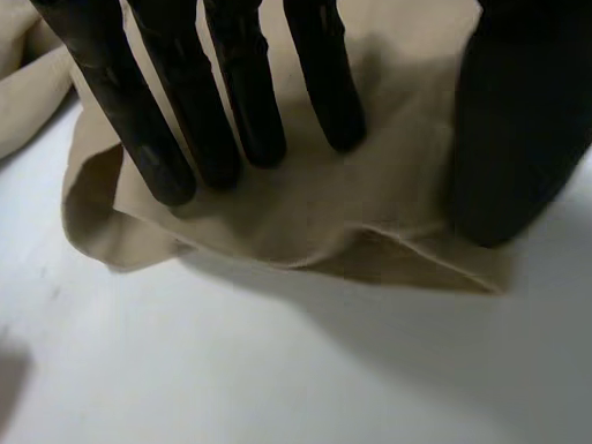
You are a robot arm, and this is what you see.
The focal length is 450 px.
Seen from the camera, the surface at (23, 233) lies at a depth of 10.8in.
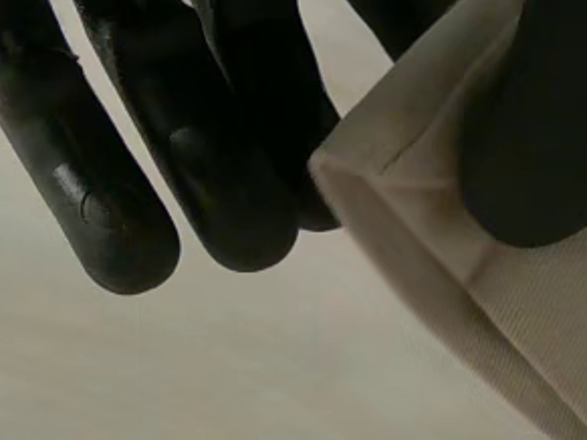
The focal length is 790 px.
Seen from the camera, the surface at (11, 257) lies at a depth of 24.9in.
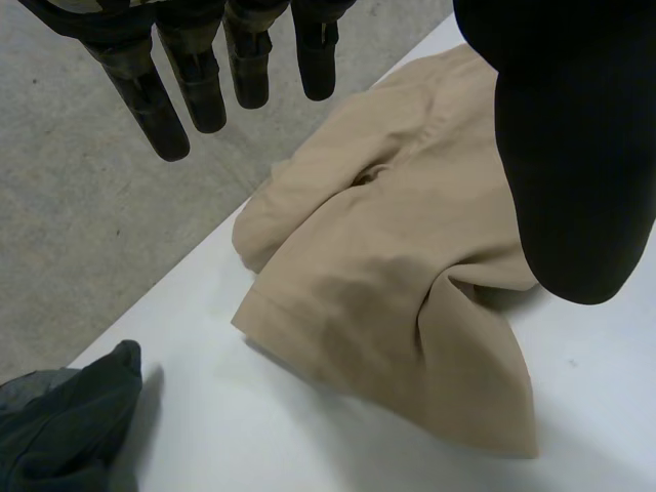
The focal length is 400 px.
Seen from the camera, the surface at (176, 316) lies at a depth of 19.7in.
